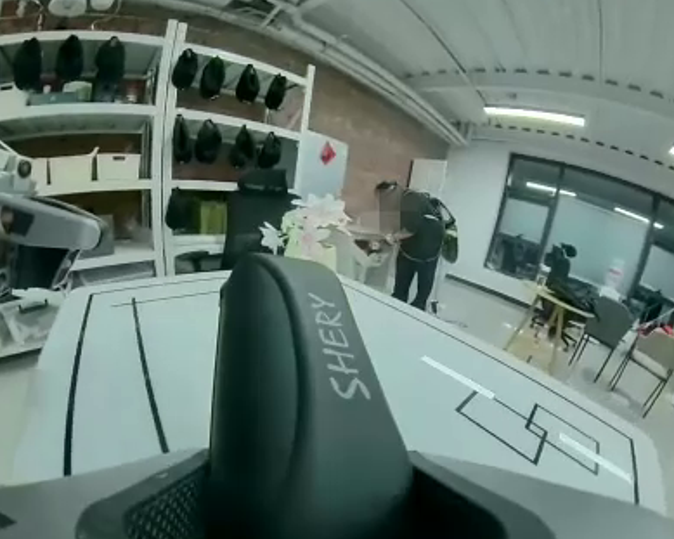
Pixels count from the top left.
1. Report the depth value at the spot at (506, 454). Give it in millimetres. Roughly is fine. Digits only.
183
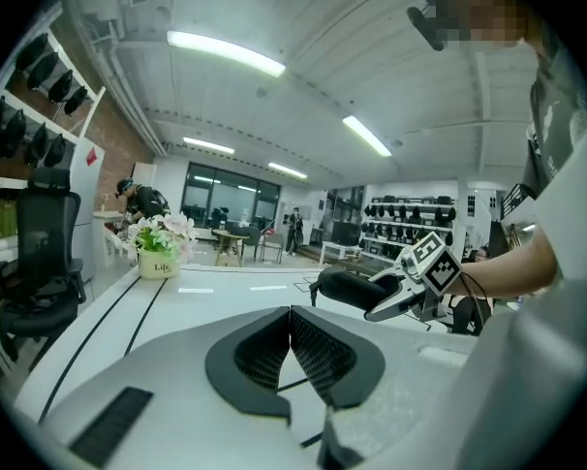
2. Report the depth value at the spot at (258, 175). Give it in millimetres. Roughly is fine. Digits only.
4619
